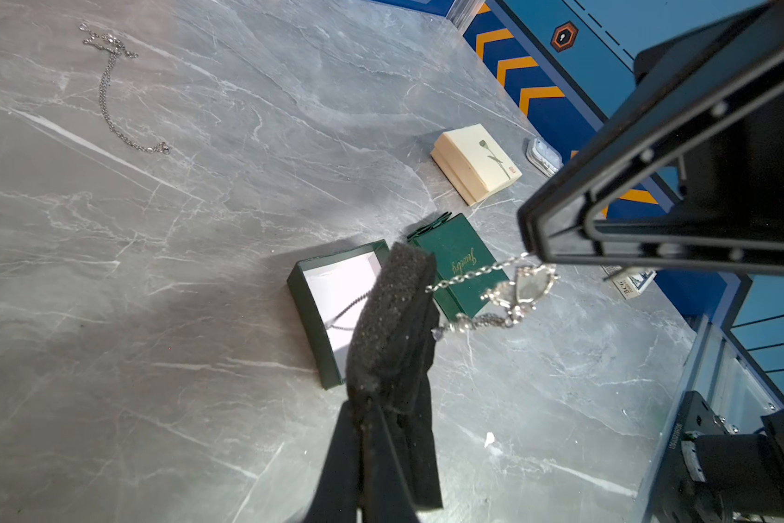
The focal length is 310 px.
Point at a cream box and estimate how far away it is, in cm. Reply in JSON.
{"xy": [474, 162], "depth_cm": 37.2}
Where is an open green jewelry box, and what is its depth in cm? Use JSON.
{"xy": [312, 304], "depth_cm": 21.1}
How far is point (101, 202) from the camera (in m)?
0.214
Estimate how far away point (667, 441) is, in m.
0.345
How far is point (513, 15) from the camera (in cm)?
65.6
